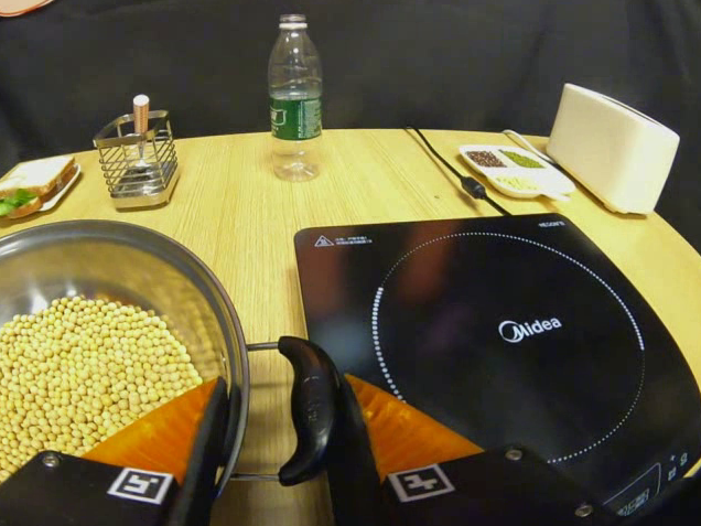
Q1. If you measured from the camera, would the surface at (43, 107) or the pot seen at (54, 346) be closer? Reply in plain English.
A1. Checking the surface at (43, 107) against the pot seen at (54, 346), the one with less depth is the pot seen at (54, 346).

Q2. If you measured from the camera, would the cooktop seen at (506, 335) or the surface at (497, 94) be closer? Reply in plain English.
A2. Checking the cooktop seen at (506, 335) against the surface at (497, 94), the one with less depth is the cooktop seen at (506, 335).

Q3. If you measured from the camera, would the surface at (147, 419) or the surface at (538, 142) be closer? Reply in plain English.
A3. Checking the surface at (147, 419) against the surface at (538, 142), the one with less depth is the surface at (147, 419).

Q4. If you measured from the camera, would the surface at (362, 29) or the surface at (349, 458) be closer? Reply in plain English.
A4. Checking the surface at (362, 29) against the surface at (349, 458), the one with less depth is the surface at (349, 458).

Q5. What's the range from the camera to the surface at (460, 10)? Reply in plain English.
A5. The z-distance from the camera to the surface at (460, 10) is 472 mm.

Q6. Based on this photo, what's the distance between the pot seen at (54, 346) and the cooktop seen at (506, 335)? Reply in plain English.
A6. The cooktop seen at (506, 335) lies at a distance from the pot seen at (54, 346) of about 296 mm.

